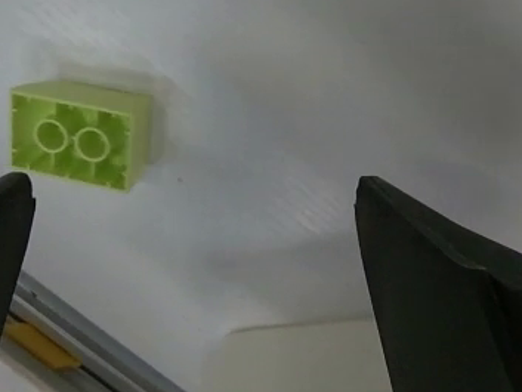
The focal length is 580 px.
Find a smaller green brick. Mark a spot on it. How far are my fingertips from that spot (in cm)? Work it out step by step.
Where the fingertips would meet: at (191, 187), depth ≈ 14.9 cm
Smaller green brick: at (74, 130), depth ≈ 20.9 cm
Forward = object depth - fingertip depth = 20.9 - 14.9 = 6.0 cm
Right of the fingertips ≈ -4.4 cm
Down from the fingertips ≈ -1.2 cm
Straight-line distance = √(forward² + right² + down²) = √(6.0² + (-4.4)² + (-1.2)²) = 7.5 cm
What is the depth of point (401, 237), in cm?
11.3
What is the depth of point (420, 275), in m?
0.102
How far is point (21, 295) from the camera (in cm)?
26.3
